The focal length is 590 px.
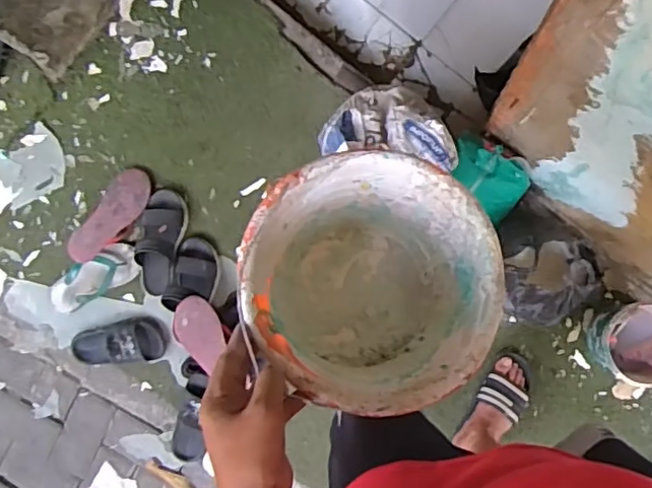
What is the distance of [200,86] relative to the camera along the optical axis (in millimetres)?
1453

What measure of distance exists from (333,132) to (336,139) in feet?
0.051

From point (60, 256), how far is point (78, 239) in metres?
0.110

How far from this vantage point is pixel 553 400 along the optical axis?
51.42 inches

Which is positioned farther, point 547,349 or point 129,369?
point 129,369

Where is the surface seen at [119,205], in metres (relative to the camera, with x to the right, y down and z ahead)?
(-0.481, -0.087, 1.417)

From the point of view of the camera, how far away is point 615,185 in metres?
0.942

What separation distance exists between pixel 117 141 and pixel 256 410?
1.196 m

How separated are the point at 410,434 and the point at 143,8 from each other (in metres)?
1.232

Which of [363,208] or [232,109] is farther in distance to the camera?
[232,109]

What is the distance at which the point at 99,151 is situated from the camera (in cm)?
147.5

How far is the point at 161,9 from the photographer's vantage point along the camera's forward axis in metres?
1.470

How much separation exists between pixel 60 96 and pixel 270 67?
0.526 m

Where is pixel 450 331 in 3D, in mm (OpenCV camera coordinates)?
(132, 93, 606)

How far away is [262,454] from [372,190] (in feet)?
0.994

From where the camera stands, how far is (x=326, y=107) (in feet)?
4.615

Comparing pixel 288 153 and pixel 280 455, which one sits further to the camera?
pixel 288 153

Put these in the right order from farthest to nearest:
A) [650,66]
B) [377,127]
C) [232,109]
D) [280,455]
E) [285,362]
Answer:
[232,109], [377,127], [650,66], [285,362], [280,455]

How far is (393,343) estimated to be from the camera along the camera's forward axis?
2.143ft

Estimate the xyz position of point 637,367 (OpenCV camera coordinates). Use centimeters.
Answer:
(64.3, 25.5, 115.3)

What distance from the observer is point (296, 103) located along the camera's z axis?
142.5 centimetres

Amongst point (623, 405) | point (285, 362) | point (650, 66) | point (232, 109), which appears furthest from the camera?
point (232, 109)

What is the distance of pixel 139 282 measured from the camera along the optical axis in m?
1.462
